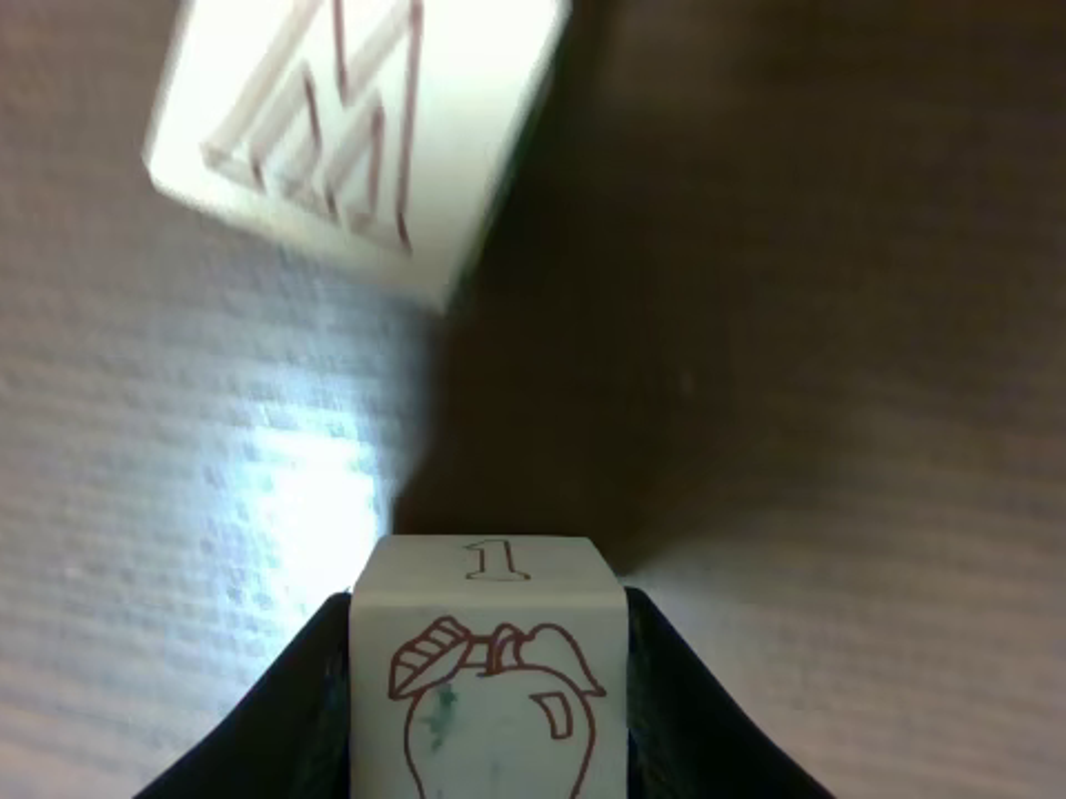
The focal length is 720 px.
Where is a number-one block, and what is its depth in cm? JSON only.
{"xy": [487, 613], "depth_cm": 7.8}
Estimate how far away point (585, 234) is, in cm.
9.4
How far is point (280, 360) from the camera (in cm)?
10.2
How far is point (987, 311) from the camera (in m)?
0.092
